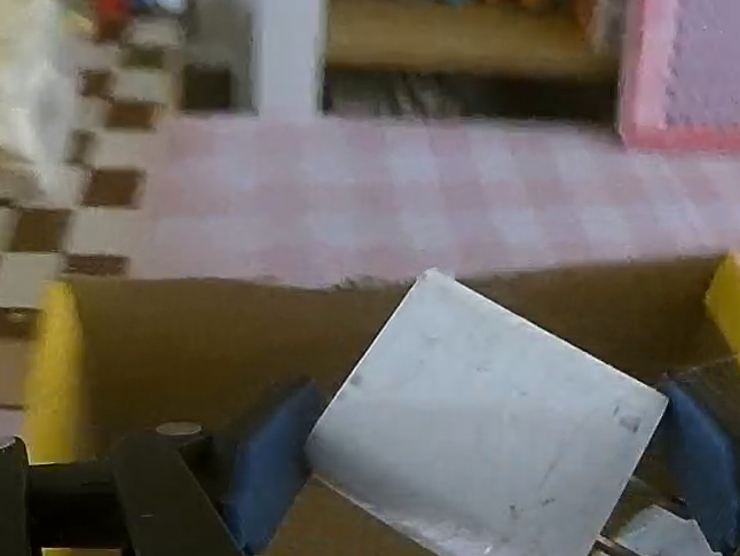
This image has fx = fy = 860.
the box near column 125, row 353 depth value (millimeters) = 262
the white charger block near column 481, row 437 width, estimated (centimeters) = 4.5
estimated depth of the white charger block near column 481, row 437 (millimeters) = 125
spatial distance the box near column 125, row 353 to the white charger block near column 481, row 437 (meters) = 0.184
